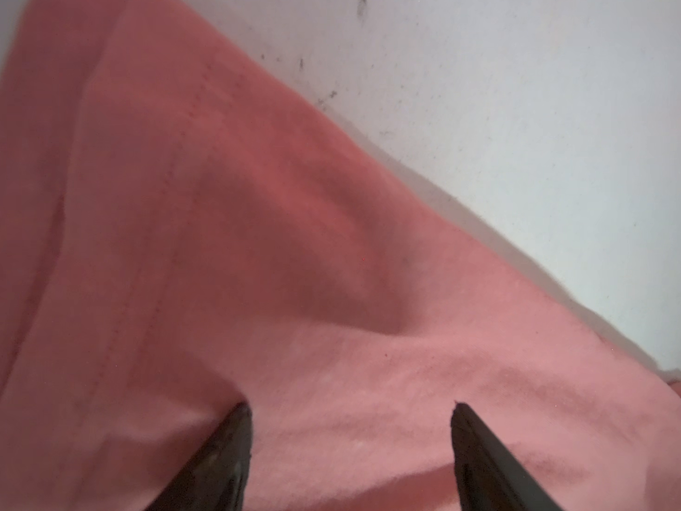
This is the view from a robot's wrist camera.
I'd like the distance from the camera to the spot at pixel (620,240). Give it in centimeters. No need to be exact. 17 cm or so.
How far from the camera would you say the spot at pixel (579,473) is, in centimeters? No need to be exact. Around 19 cm.
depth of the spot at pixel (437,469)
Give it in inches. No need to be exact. Roughly 5 in from the viewpoint.
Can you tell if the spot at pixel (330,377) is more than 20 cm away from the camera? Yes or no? No
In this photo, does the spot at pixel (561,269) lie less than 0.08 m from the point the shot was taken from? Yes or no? No
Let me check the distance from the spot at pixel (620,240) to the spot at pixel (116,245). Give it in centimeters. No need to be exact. They're about 23 cm apart.
